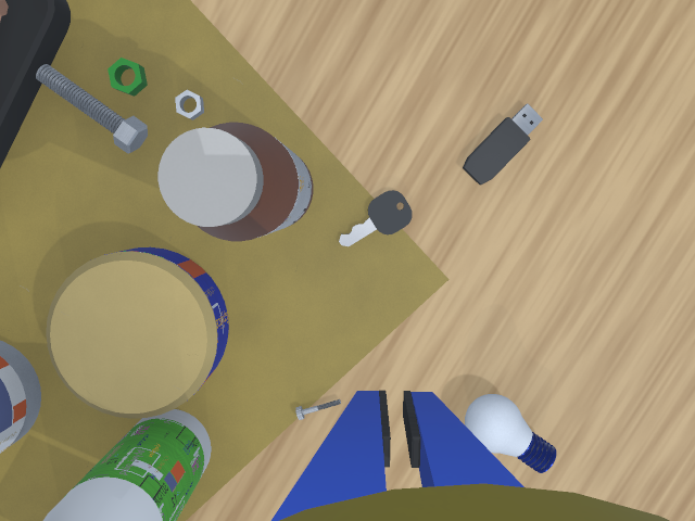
What's the distance from my viewpoint to the bolt at (315, 408) in cm? No need to be exact. Format: JSON -> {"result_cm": 32}
Ranking the bulb at (508, 432) and the bottle at (234, 180) by distance from the camera, which comes out farther? Format: JSON -> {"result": "bulb"}
So how far is the bulb at (508, 432) from the key at (381, 217) in cm? No need to be exact. Format: JSON -> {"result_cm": 13}
How far into the scene is the USB stick at (501, 145), counting from the camera in cm? No need to be exact. Format: JSON -> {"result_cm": 31}
Find the distance between the can at (137, 331) and the camera. In cm, please. No need to be exact. Format: JSON -> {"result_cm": 29}
Could you estimate how far the nut at (181, 101) is from the camera in cm? No need to be exact. Format: JSON -> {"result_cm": 31}
Between the nut at (181, 101) and pixel (325, 101), what's the distance in cm? No need to be exact. Format: JSON -> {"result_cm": 8}
